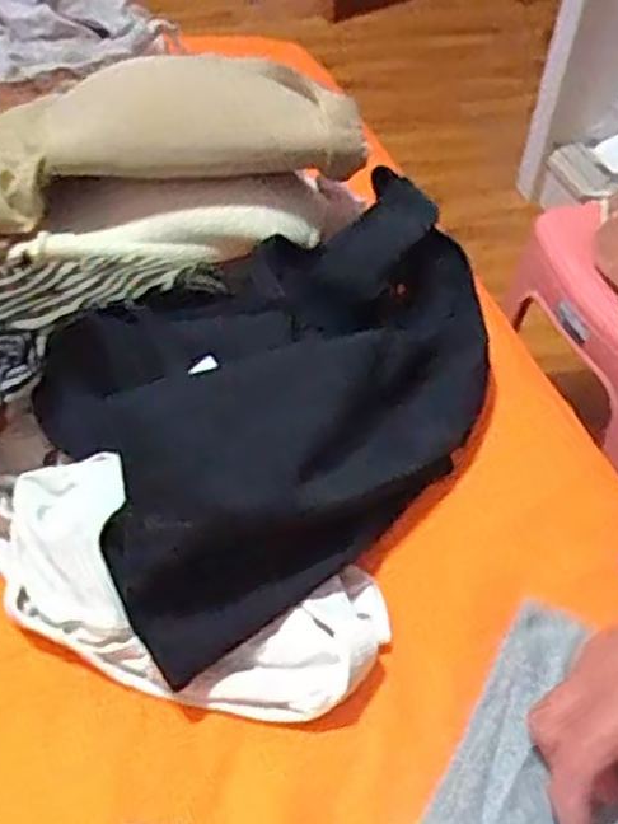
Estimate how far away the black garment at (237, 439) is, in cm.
52.7
